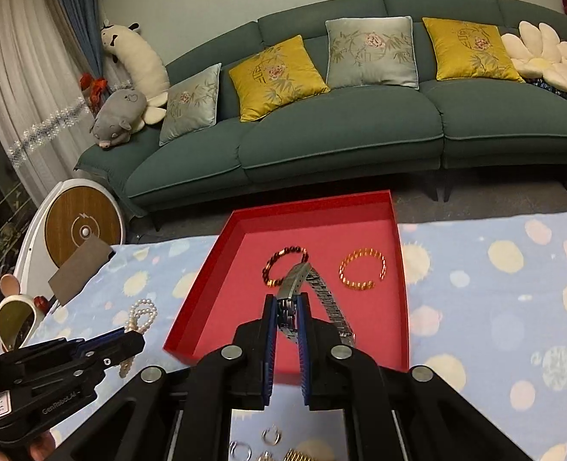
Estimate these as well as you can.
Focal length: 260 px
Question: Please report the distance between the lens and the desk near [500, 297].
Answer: About 20.4 cm.

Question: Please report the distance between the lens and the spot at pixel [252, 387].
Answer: About 6.7 cm.

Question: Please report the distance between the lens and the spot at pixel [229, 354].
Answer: About 7.7 cm.

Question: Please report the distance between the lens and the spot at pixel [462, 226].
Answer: About 29.4 cm.

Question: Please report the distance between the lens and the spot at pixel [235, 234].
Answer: About 40.6 cm.

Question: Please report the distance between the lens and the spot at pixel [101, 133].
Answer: About 105.2 cm.

